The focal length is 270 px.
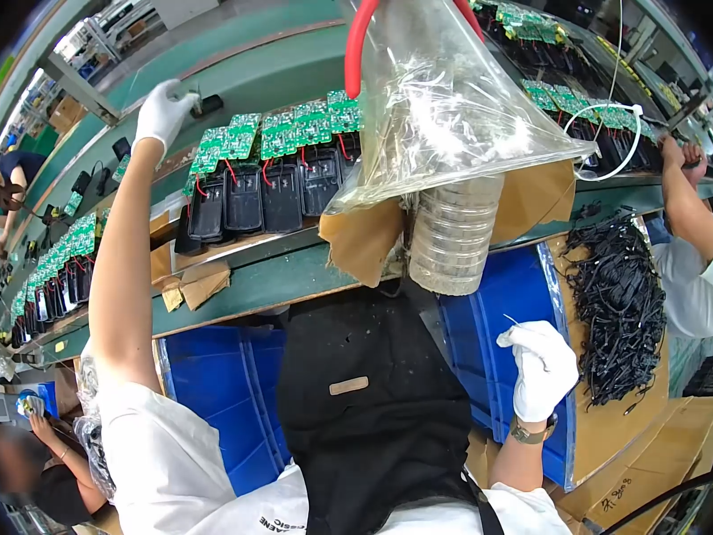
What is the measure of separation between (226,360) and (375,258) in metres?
0.493

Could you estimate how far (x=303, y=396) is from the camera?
1.296 feet

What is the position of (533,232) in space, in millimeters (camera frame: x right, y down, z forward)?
(272, -58, 354)

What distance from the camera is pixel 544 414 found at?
0.216 meters

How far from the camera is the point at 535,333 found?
0.215 metres

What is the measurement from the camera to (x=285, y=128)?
0.840 ft

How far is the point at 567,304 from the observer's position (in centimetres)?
33.7

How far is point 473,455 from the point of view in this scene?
72.2cm

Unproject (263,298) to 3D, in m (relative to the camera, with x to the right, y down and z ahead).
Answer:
(-0.124, 0.040, 0.347)

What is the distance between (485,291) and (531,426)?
0.429 m

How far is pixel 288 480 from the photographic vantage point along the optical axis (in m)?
0.247

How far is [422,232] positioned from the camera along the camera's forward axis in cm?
19.9

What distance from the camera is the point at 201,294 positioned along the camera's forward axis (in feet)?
1.131

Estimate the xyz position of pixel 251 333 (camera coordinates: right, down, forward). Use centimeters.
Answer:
(-31.4, 19.3, 75.5)

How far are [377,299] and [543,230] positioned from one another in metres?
0.326
